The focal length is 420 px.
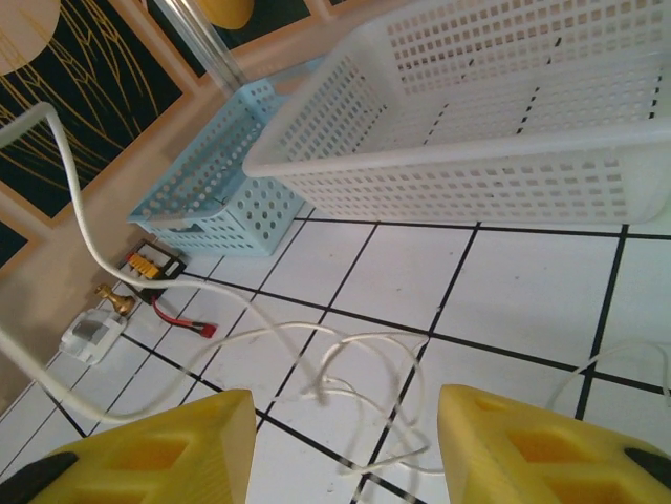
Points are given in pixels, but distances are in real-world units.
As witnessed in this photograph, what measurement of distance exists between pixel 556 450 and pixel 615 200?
0.224 metres

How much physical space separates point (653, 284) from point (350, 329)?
7.92 inches

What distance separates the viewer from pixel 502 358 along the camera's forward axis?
255mm

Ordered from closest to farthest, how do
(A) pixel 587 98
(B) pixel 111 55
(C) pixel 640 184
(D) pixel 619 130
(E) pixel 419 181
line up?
(D) pixel 619 130
(C) pixel 640 184
(E) pixel 419 181
(A) pixel 587 98
(B) pixel 111 55

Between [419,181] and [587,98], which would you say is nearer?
[419,181]

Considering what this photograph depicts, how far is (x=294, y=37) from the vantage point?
0.659 metres

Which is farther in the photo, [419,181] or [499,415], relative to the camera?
[419,181]

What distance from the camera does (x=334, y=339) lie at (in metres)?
0.333

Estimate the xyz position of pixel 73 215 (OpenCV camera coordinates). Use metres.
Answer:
(-0.403, -0.063, 0.634)

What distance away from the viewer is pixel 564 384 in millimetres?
227

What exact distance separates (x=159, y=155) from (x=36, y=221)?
0.217m

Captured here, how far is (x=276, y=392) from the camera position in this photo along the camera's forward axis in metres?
0.328

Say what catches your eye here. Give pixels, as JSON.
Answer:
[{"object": "cables", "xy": [346, 383]}]

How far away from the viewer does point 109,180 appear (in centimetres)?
66.6

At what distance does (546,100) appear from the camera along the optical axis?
1.264 feet

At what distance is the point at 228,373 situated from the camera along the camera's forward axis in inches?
14.56

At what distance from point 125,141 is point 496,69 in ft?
1.875

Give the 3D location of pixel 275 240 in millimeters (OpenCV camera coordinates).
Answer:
(-66, -17, 455)
